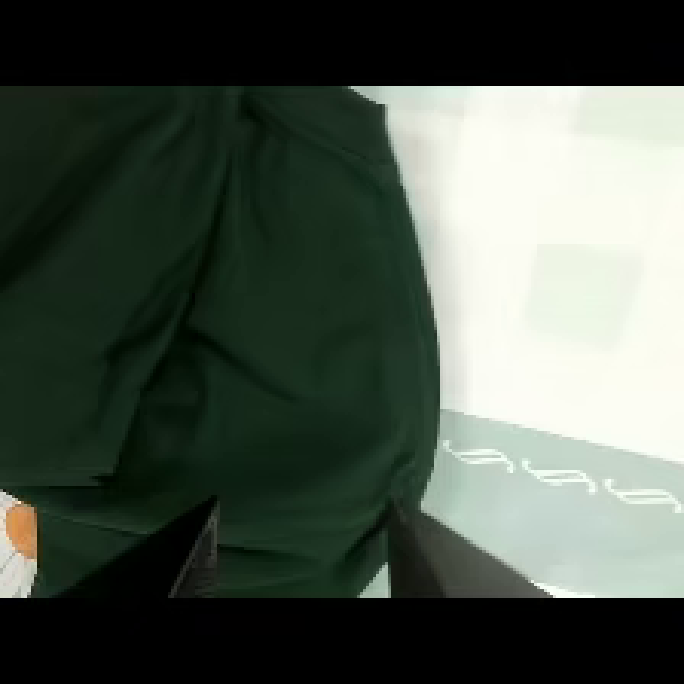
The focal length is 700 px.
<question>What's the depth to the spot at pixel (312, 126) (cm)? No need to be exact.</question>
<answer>28 cm</answer>
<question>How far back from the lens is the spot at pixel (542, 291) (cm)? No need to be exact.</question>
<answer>29 cm</answer>
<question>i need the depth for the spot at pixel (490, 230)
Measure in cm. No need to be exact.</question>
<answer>29 cm</answer>
